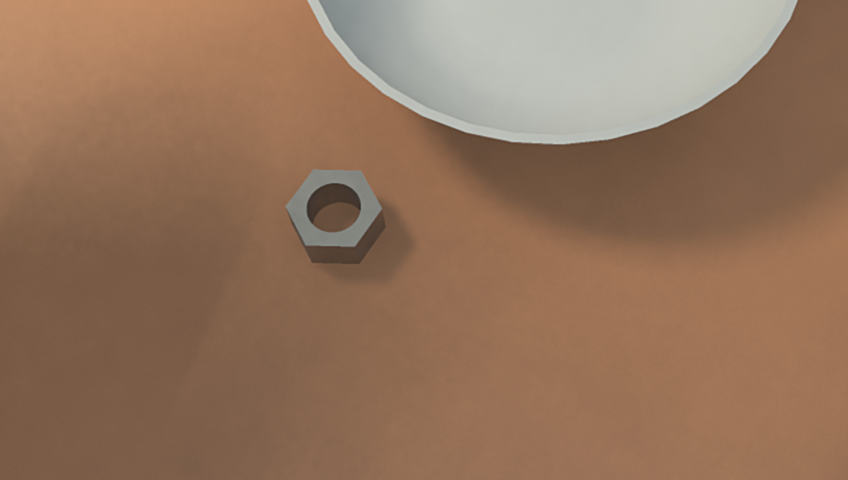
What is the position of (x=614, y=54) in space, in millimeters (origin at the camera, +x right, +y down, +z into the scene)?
(62, -61, 402)

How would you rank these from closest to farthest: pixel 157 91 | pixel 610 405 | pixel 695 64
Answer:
pixel 610 405 < pixel 695 64 < pixel 157 91

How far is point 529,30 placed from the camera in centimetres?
40.8

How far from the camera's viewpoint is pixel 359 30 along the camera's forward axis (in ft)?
1.278

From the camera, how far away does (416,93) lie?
0.378 meters

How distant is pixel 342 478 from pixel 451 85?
129 millimetres

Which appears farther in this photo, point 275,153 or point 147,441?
point 275,153

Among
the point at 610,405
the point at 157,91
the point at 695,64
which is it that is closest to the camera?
the point at 610,405

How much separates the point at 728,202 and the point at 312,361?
0.451 feet

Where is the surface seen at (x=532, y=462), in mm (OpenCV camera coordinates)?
(31, 64, 352)

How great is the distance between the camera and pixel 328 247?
1.214 ft

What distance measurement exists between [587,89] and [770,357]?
4.05 inches

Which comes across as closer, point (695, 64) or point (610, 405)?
point (610, 405)

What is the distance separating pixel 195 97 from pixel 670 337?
173mm

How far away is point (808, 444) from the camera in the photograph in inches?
13.78

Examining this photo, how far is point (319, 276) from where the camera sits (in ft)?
1.247

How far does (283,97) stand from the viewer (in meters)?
0.407

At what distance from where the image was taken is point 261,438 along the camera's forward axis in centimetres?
36.0

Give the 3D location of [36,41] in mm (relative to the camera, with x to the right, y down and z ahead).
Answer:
(-133, -68, 422)

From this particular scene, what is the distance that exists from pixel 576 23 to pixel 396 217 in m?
0.090

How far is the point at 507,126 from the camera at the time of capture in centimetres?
37.4

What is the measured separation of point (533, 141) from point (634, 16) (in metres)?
0.082

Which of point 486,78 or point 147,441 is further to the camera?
point 486,78
